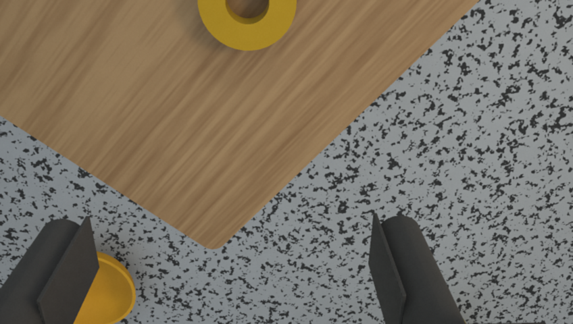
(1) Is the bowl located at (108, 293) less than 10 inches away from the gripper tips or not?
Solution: no
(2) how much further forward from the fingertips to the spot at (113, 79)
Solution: approximately 28.0 centimetres
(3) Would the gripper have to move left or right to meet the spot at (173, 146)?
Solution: left
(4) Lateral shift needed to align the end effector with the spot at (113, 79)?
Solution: left by 11.5 centimetres
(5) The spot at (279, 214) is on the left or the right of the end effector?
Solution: right
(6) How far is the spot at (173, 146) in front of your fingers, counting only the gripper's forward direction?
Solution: approximately 28.3 centimetres
